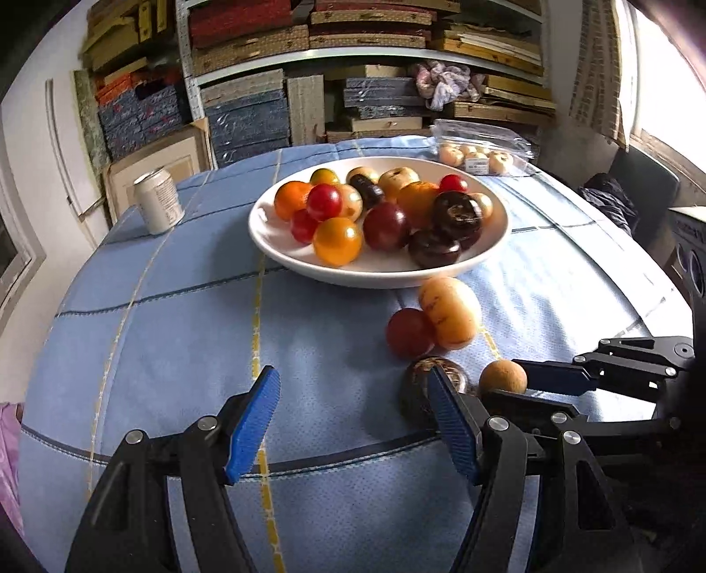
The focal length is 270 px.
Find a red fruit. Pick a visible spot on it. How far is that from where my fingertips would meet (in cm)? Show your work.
Where the fingertips would meet: at (354, 370), depth ≈ 13.1 cm
Red fruit: at (324, 203), depth ≈ 21.0 cm
Ahead = object depth - fingertip depth = 21.0 - 13.1 = 7.9 cm
Right of the fingertips ≈ -2.4 cm
Down from the fingertips ≈ -11.3 cm
Total distance = √(ahead² + right² + down²) = √(7.9² + (-2.4)² + (-11.3)²) = 14.0 cm
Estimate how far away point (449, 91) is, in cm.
91.7
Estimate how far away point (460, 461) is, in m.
0.07
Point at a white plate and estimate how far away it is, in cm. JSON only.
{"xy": [398, 275], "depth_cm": 16.5}
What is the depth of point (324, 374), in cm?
16.3
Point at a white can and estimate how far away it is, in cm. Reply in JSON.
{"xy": [155, 190], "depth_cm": 27.3}
